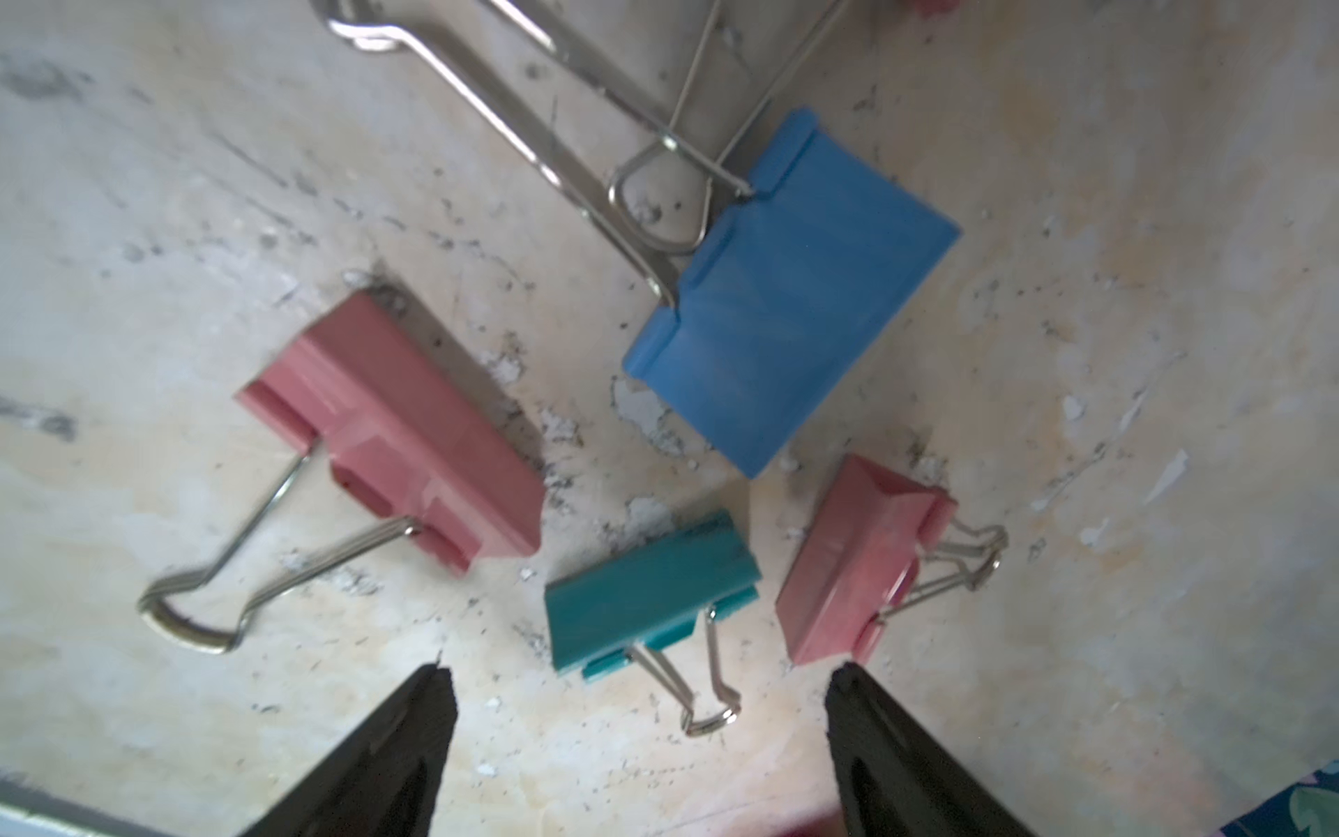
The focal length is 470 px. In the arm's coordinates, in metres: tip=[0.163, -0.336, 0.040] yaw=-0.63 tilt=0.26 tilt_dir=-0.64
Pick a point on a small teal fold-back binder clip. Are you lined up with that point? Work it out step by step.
Small teal fold-back binder clip: at (625, 608)
Where the gripper would land: (636, 635)
Gap right in the picture ≈ -0.002 m
Gap up in the picture ≈ 0.004 m
Picture right, in the arm's axes = (cos(yaw), sin(yaw)) = (cos(-0.63), sin(-0.63)) = (0.808, -0.589)
Picture up, in the arm's axes = (-sin(yaw), cos(yaw)) = (0.589, 0.808)
Move = gap right × picture right + gap up × picture up = -0.002 × (0.808, -0.589) + 0.004 × (0.589, 0.808) = (0.001, 0.004) m
New position = tip + move = (0.163, -0.336) + (0.001, 0.004) = (0.164, -0.332) m
Distance to move = √(0.001² + 0.004²) = 0.004 m
Lined up (within 0.02 m)? 0.004 < 0.02, so yes
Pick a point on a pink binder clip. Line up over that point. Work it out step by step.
Pink binder clip: at (351, 390)
Where the gripper would land: (636, 635)
Gap right in the picture ≈ -0.043 m
Gap up in the picture ≈ 0.060 m
Picture right, in the arm's axes = (cos(yaw), sin(yaw)) = (cos(-0.63), sin(-0.63)) = (0.808, -0.589)
Picture up, in the arm's axes = (-sin(yaw), cos(yaw)) = (0.589, 0.808)
Move = gap right × picture right + gap up × picture up = -0.043 × (0.808, -0.589) + 0.060 × (0.589, 0.808) = (0.001, 0.074) m
New position = tip + move = (0.163, -0.336) + (0.001, 0.074) = (0.164, -0.262) m
Distance to move = √(0.001² + 0.074²) = 0.074 m
Lined up before moving (within 0.02 m)? 0.074 ≥ 0.02, so no
